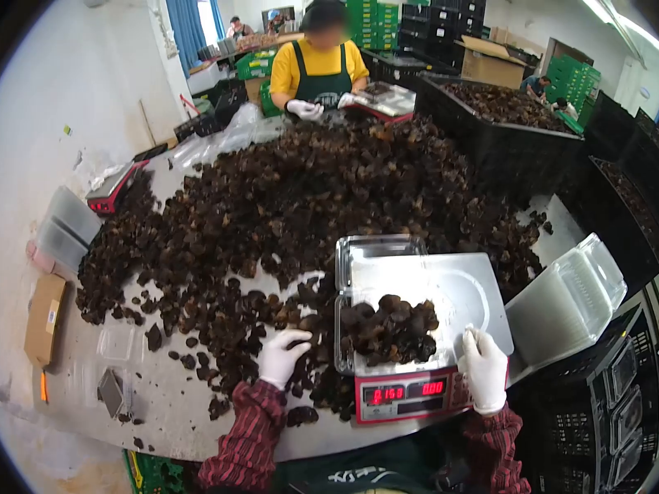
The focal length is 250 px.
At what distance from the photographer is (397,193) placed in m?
0.548

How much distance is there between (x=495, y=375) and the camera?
25.4cm

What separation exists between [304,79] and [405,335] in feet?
3.686

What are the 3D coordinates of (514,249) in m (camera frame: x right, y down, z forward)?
(0.496, -0.001, 0.550)

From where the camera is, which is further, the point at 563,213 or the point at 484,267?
the point at 563,213

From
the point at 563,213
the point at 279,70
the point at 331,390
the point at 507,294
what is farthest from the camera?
the point at 279,70

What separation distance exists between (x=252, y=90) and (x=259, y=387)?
2968 mm

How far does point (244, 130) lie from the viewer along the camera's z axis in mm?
1006

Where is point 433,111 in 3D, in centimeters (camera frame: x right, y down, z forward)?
(32.1, -43.6, 67.0)

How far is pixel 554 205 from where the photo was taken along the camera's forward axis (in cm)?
67.3

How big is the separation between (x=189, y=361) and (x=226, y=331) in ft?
0.414

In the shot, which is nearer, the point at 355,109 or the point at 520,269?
the point at 520,269

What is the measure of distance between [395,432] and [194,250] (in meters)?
0.636

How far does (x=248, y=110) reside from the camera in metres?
2.284

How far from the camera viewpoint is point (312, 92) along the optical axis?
102.2 centimetres

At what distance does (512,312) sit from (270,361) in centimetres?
49.5

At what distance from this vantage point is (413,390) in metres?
0.369

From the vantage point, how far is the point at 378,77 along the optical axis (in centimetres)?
122.6

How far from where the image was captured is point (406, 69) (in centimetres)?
100.5

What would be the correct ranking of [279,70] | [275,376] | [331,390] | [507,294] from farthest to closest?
1. [279,70]
2. [507,294]
3. [331,390]
4. [275,376]

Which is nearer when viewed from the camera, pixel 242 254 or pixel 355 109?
pixel 242 254

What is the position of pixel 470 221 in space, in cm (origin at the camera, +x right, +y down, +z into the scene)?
(33.4, -6.4, 53.4)

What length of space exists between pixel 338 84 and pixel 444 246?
944 millimetres
